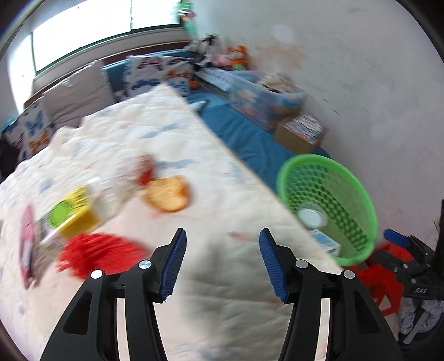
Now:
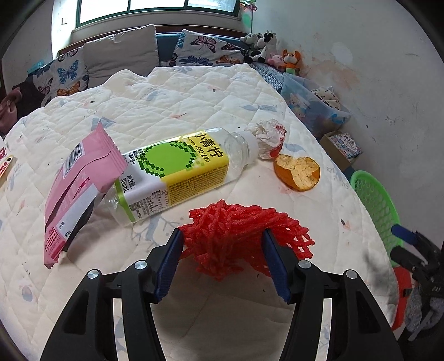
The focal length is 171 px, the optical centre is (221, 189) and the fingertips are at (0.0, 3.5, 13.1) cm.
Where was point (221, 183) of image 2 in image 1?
[99, 221]
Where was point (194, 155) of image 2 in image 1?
[68, 210]
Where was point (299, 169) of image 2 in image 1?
[165, 191]
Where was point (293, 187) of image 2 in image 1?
[166, 210]
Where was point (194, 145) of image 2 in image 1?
[72, 201]
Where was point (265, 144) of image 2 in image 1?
[127, 179]
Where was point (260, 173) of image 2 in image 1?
[136, 203]
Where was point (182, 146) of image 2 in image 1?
[64, 204]
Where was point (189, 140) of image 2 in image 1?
[70, 198]
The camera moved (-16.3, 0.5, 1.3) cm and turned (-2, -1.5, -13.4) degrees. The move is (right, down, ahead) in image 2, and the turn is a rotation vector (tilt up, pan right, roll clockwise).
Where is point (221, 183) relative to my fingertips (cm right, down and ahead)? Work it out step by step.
Match in image 1: (99, 221)
Lens distortion: too large to triangulate
Depth by eye ~ 17.5 cm
Right of the camera = (x - centre x) * depth / focal length = (221 - 221) * 17.5 / 171 = 0.0 cm
Down from the camera = (y - centre y) * depth / focal length = (183 - 189) * 17.5 / 171 = -0.6 cm
Offset = (right, down, depth) - fingertips = (0.0, -0.6, 17.5) - (0.0, 3.5, 13.1) = (0.0, -4.1, 4.4) cm
Would closing now pinch that exact spot? no
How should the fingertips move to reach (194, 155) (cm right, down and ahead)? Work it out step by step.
Match in image 1: (68, 210)
Lens distortion: too large to triangulate
Depth by eye ~ 14.3 cm
Right of the camera = (x - centre x) * depth / focal length = (194 - 221) * 14.3 / 171 = -2.3 cm
Down from the camera = (y - centre y) * depth / focal length = (155 - 189) * 14.3 / 171 = -2.8 cm
Offset = (right, down, depth) - fingertips = (-2.3, -2.8, 14.3) - (0.0, 3.5, 13.1) = (-2.3, -6.3, 1.2) cm
Would closing now pinch that exact spot? no
